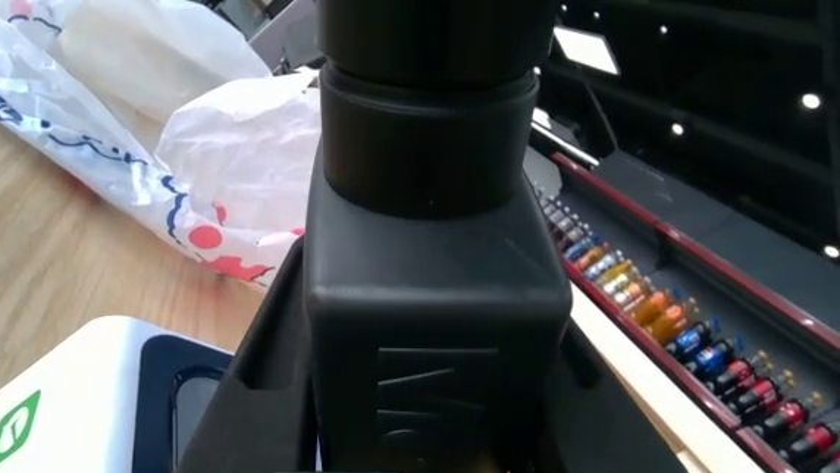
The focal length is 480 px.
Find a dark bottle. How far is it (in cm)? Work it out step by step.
Position in the image: (789, 417)
Edges: (762, 437), (818, 394)
Size in pixels = sqrt((818 - 762)^2 + (437 - 394)^2) = 71 px
Actual size ≈ 22.8 cm
Distance from the camera = focal length * actual size / size in pixels = 480 * 22.8 / 71 = 154.1 cm
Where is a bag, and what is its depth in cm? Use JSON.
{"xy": [127, 82], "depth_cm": 37.0}
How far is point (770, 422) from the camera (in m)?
1.465
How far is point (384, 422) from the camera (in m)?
0.077
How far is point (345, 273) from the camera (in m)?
0.066
